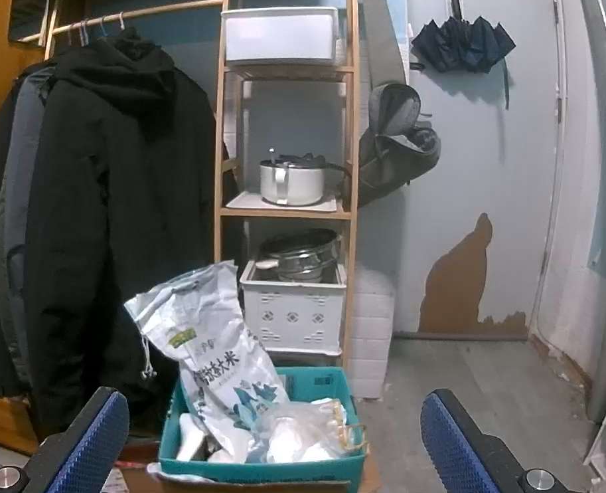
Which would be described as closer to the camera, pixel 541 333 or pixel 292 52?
pixel 292 52

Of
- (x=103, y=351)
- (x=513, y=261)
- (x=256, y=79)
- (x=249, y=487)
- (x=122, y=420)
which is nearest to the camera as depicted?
(x=122, y=420)

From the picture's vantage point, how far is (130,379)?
0.73m

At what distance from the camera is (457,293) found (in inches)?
67.66

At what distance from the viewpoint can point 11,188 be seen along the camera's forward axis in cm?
62.8

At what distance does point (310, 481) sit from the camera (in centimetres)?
60.4

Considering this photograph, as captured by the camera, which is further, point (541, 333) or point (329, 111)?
point (541, 333)

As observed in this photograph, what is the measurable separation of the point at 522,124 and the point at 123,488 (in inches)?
73.93

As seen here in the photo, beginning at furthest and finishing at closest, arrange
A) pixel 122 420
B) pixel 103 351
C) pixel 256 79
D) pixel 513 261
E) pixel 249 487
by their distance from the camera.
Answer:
pixel 513 261
pixel 256 79
pixel 103 351
pixel 249 487
pixel 122 420

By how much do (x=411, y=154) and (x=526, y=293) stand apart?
4.153ft

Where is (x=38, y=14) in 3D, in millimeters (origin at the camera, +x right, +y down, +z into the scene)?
(-702, -662, 818)

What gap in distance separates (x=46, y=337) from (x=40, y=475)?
2.278 ft

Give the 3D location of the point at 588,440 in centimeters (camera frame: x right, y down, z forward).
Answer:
(99.8, 62.7, 103.4)

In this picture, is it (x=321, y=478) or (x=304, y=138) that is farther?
(x=304, y=138)

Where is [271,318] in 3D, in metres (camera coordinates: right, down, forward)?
(-0.066, 0.154, 0.866)

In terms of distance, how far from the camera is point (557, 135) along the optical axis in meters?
1.51

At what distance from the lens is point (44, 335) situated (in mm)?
616

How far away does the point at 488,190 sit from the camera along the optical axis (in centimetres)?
159.6

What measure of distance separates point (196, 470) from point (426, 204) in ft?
4.46

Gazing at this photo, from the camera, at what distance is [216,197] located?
0.85m

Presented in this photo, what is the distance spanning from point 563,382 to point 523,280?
1.662ft

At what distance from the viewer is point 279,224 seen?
3.703ft

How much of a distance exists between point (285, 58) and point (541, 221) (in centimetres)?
142.8
